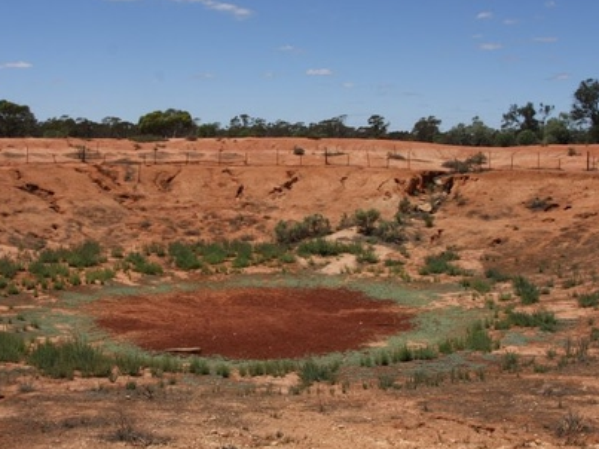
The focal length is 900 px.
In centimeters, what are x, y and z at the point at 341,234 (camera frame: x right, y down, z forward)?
(166, 39, 3628)

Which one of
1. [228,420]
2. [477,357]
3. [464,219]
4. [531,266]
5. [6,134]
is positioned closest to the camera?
[228,420]

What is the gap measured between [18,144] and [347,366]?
3169 cm

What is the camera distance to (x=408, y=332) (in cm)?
2302

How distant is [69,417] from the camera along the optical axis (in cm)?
1247

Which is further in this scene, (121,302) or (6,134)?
(6,134)

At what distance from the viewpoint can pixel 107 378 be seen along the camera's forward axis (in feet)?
55.4

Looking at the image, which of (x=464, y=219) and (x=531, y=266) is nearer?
(x=531, y=266)

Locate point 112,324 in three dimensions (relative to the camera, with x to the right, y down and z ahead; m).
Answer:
(-4.96, 2.66, 23.65)

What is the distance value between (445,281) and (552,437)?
19190mm

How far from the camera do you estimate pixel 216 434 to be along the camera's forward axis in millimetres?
11609

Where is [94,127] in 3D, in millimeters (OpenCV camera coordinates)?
(-15026, -7132, 65574)

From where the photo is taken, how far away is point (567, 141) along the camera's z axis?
5844 cm

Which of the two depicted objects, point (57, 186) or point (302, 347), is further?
point (57, 186)

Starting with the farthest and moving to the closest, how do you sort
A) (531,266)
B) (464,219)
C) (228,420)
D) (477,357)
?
(464,219)
(531,266)
(477,357)
(228,420)

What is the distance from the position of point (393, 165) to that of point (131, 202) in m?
13.2

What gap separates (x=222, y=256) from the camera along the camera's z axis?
34.4 metres

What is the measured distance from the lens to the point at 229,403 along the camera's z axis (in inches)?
552

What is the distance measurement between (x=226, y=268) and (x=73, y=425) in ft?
69.8

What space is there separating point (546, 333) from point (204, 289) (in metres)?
12.2

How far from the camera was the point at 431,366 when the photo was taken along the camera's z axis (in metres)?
18.5

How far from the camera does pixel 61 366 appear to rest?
17.3m

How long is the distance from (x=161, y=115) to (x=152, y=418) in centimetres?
5879
